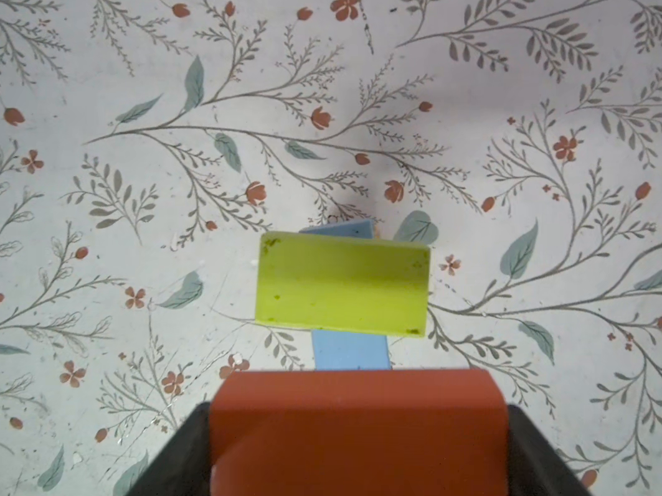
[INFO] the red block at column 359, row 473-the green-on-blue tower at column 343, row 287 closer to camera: The red block.
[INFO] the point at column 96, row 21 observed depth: 232 mm.
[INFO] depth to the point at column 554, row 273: 226 mm.
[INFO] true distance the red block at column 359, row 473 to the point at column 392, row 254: 71 mm.
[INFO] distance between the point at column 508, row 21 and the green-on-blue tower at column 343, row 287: 171 mm.
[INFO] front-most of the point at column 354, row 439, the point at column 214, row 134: The point at column 354, row 439.
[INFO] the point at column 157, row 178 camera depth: 240 mm.
